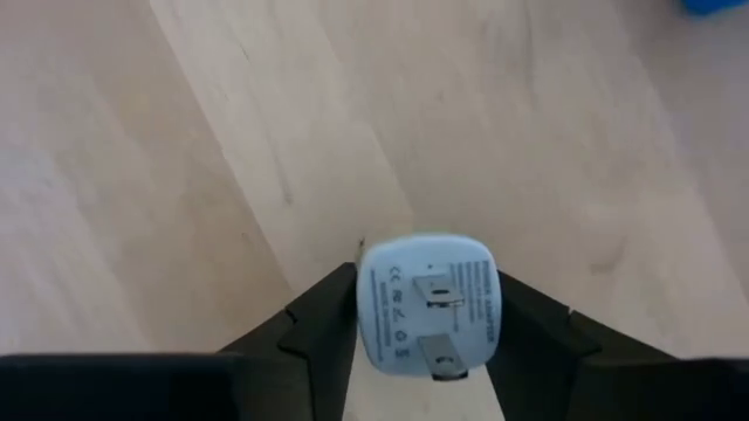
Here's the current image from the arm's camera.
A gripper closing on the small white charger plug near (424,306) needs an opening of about 3.0 centimetres.
